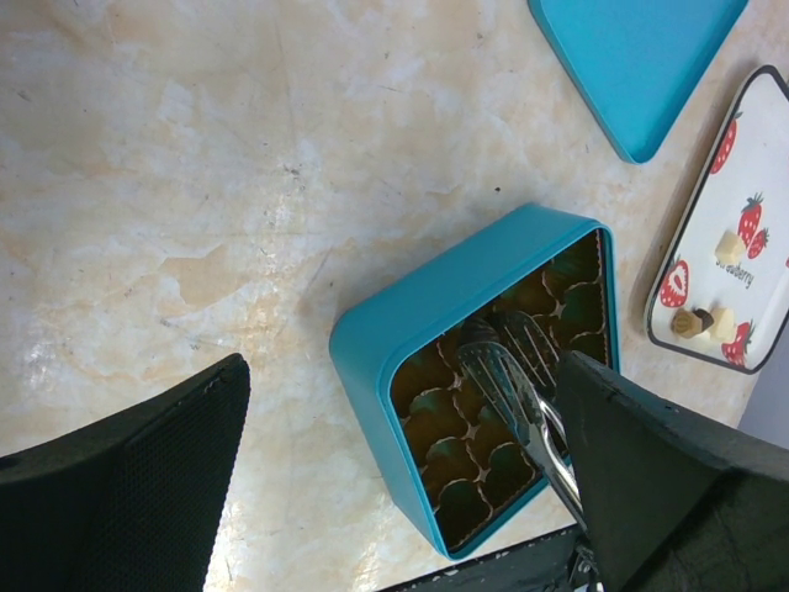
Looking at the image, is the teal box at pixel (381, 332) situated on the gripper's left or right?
Left
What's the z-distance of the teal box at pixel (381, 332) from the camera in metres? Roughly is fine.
0.29 m
